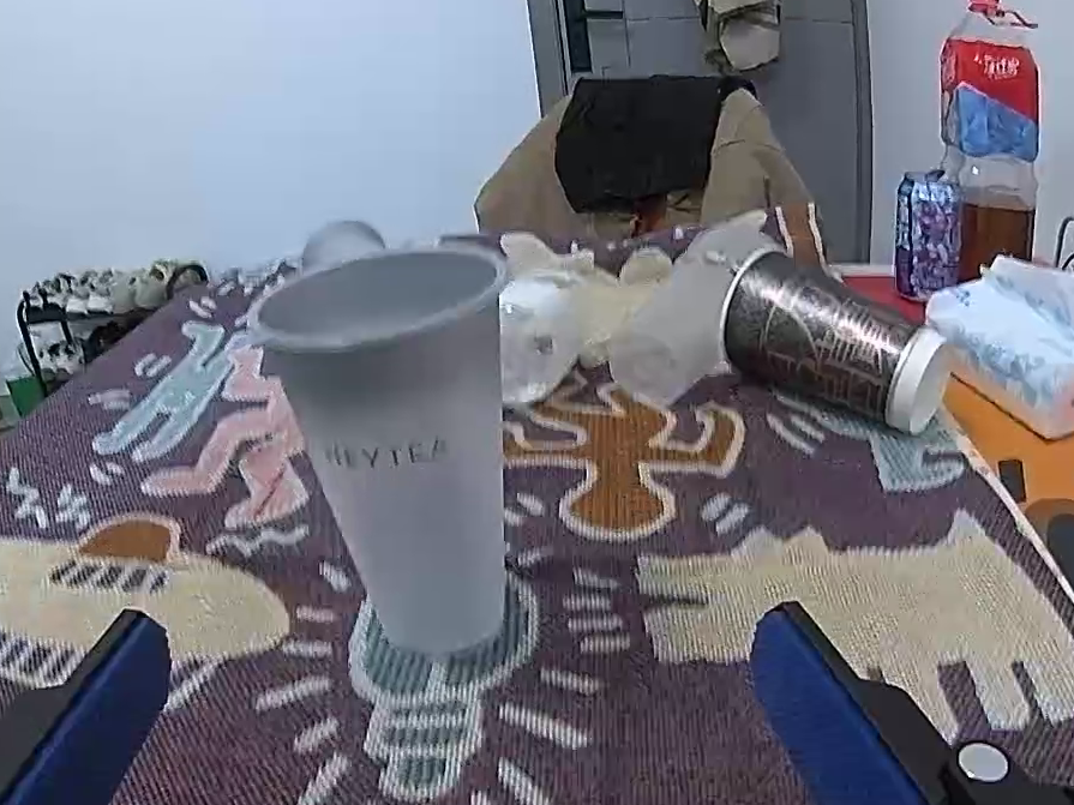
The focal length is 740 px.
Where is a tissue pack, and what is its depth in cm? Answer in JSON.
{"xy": [1020, 331], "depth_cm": 37.0}
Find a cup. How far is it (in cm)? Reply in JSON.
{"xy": [381, 348], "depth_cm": 20.8}
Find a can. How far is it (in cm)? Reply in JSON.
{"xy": [927, 196], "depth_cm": 51.9}
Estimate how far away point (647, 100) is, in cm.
109.4
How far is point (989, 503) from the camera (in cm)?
29.6
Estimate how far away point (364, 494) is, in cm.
24.4
